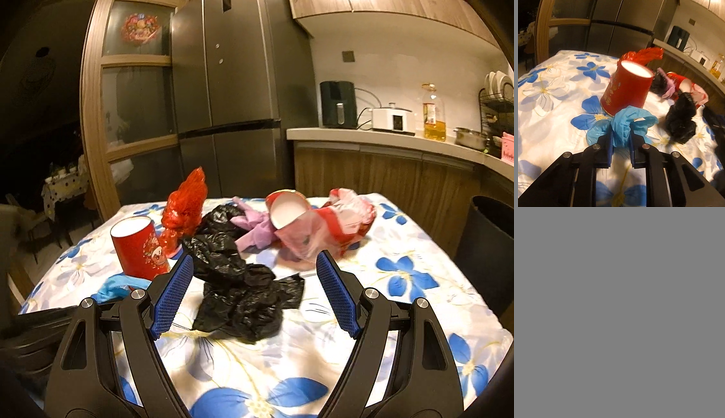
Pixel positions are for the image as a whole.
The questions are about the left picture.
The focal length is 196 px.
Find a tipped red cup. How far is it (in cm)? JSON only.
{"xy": [287, 208], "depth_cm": 25.3}
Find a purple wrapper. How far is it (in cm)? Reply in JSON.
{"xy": [254, 225], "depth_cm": 26.4}
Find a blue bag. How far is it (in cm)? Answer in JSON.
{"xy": [116, 285], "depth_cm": 14.3}
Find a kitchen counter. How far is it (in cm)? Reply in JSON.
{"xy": [385, 139], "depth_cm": 63.1}
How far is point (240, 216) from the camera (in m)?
0.271
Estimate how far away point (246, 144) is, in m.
0.886
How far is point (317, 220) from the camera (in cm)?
19.3
